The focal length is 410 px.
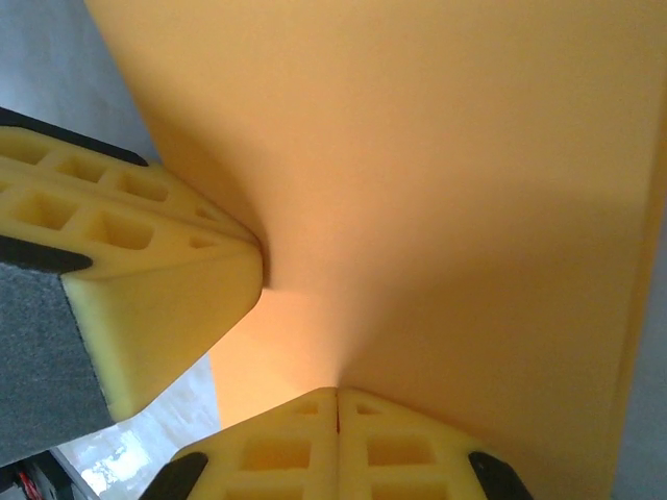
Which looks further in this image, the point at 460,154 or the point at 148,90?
the point at 148,90

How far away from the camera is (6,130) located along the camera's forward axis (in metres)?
0.08

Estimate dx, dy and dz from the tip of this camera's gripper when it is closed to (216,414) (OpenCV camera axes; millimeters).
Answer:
(-39, 16, 38)

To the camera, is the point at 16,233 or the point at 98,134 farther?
the point at 98,134

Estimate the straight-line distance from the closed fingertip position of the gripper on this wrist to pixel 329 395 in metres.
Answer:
0.01

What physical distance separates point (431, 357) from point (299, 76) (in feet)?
0.18

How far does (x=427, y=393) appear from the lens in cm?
7.8

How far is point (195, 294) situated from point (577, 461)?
2.78 inches

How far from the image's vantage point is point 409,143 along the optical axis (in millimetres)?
65

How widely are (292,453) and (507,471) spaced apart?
0.04 m

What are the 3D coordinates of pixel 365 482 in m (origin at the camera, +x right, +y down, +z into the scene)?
(0.004, 0.032, 0.057)

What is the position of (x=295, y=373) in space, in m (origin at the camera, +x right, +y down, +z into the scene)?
(-0.009, 0.029, 0.099)

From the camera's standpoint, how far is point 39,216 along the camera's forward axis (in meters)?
0.07

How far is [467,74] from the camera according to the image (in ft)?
0.18

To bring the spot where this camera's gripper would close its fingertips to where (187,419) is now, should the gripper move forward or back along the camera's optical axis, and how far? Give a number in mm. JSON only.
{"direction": "forward", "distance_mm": 52}

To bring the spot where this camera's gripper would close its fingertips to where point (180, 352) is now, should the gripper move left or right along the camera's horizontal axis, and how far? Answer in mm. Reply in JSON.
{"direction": "left", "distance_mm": 30}

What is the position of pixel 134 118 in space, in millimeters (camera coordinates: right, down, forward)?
(-54, -37, 110)

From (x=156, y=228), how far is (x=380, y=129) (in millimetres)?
45

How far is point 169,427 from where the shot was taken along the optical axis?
157 millimetres

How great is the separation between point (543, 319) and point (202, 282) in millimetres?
59

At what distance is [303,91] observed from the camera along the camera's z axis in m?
0.07

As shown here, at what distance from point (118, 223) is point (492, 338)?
0.07m

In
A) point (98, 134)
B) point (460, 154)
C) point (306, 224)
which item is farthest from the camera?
point (98, 134)

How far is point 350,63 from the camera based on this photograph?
0.07 m

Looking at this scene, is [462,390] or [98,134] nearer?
[462,390]

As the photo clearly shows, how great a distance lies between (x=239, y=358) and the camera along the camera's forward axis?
0.11 metres

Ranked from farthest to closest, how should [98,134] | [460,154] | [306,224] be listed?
[98,134]
[306,224]
[460,154]
